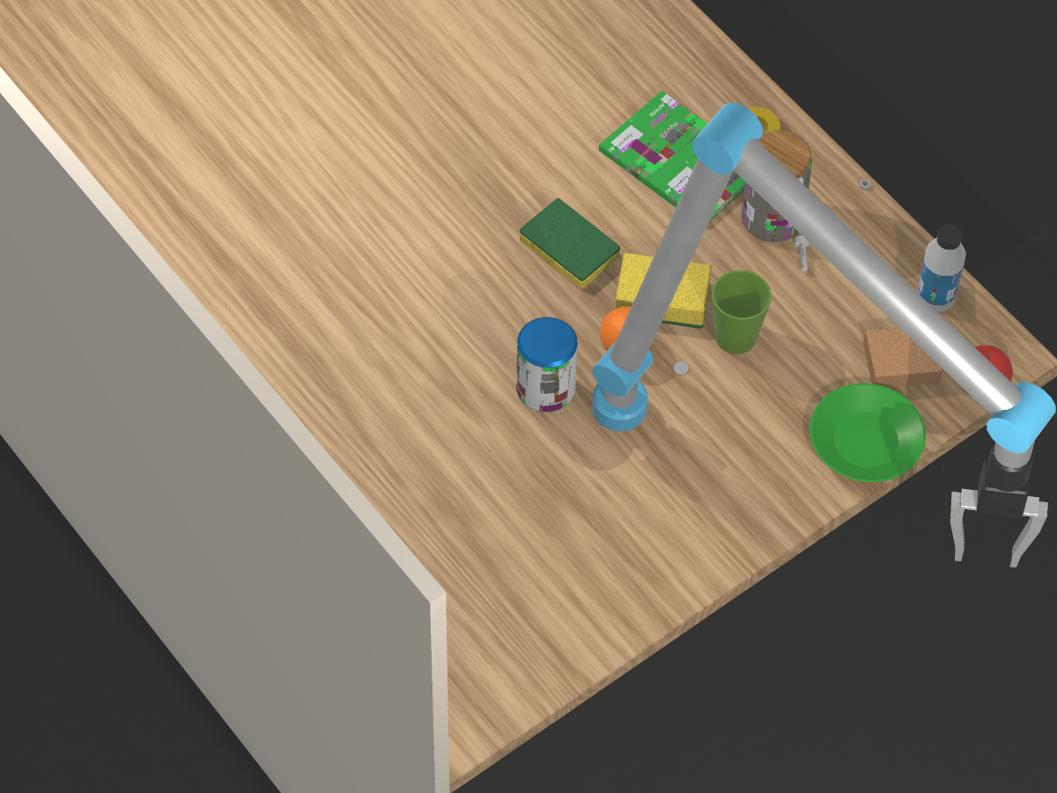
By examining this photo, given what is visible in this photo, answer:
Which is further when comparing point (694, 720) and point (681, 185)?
point (694, 720)

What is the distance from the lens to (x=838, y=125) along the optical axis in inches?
184.22

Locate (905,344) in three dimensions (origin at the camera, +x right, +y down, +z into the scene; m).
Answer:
(0.474, -0.065, 3.686)

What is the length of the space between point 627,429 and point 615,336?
4.66 inches

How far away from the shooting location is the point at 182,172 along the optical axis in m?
3.849

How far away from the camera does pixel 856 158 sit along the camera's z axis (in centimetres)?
464.5

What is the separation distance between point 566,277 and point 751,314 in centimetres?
24.4

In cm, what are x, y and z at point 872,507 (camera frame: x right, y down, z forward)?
(50.4, 16.3, 430.2)

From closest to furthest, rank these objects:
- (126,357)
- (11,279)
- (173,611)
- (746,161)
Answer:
1. (746,161)
2. (126,357)
3. (11,279)
4. (173,611)

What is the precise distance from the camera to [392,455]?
11.879ft

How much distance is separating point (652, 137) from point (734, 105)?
2.604ft

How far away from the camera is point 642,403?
362.5 cm

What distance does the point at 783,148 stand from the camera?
12.155 ft

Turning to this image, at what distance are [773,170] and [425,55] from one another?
0.993 metres

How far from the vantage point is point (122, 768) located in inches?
159.83

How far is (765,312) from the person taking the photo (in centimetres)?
363.9
